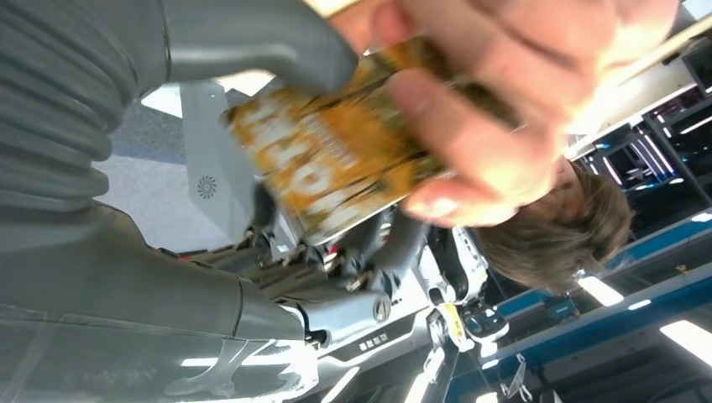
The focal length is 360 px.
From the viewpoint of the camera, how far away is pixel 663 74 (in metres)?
2.338

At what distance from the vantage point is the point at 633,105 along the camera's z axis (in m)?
2.378

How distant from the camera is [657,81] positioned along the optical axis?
2.345m

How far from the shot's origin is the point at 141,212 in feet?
7.671

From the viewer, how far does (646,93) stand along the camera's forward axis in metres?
2.360

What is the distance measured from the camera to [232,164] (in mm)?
1445

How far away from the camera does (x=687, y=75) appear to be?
7.573ft

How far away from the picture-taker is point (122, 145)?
1740mm
